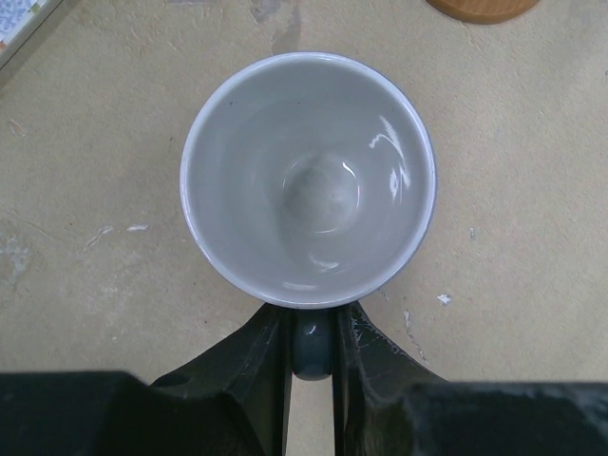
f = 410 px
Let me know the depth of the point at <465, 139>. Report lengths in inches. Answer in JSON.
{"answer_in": 8.2}

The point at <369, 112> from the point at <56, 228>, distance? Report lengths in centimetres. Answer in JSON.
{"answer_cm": 16.4}

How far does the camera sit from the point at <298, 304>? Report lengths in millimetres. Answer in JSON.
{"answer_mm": 107}

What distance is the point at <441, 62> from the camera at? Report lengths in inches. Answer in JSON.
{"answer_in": 8.2}

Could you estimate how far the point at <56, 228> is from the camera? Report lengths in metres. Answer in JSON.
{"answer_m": 0.203}

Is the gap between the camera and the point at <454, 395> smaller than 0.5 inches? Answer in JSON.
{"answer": false}

